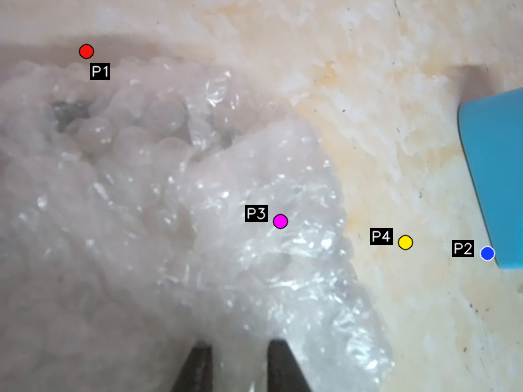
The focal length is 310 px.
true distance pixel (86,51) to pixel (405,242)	16.8 cm
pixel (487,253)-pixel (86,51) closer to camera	Pixel (86,51)
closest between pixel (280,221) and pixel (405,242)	Pixel (280,221)
